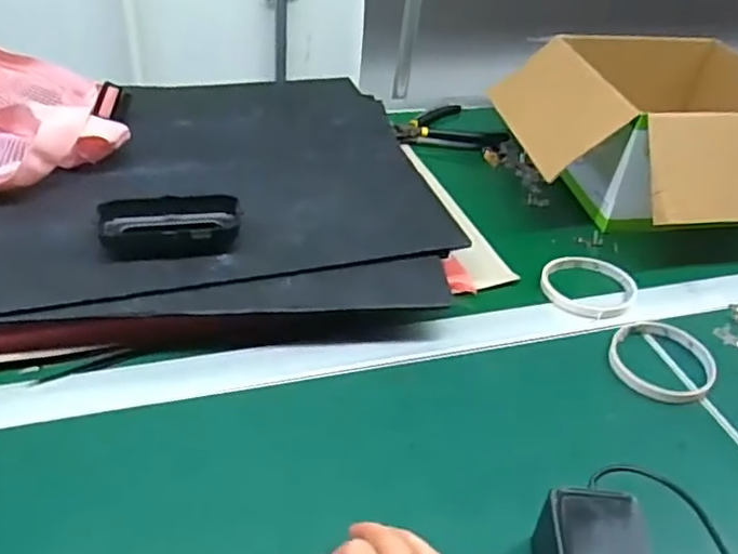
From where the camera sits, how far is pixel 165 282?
1.736 ft

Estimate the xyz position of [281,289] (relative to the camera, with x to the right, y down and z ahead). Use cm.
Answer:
(-6.8, 1.0, 53.6)

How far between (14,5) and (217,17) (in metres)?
0.356

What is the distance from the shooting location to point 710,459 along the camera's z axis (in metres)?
0.484

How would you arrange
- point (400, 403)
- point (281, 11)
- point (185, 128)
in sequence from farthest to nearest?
point (281, 11) > point (185, 128) > point (400, 403)

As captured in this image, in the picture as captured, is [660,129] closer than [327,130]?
Yes

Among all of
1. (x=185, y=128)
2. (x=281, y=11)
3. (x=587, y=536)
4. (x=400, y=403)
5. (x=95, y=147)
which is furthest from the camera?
(x=281, y=11)

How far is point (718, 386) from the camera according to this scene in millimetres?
541

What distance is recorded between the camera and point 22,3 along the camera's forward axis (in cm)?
114.5

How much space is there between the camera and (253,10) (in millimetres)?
1078

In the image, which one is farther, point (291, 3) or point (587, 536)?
point (291, 3)

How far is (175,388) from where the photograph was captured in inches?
19.86

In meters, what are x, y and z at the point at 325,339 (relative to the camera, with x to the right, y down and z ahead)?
(-0.034, 0.049, 0.543)

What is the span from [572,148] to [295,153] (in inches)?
10.94

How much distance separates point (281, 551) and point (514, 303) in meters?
0.290

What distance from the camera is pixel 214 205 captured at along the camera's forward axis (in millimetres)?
572

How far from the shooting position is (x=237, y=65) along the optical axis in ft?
3.666

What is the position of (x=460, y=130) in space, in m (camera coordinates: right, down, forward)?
(0.115, -0.183, 0.855)

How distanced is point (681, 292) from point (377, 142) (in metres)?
0.342

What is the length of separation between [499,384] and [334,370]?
0.129 meters

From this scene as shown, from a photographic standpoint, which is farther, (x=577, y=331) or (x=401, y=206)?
(x=401, y=206)

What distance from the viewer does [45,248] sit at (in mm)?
543

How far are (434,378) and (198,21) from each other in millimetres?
774
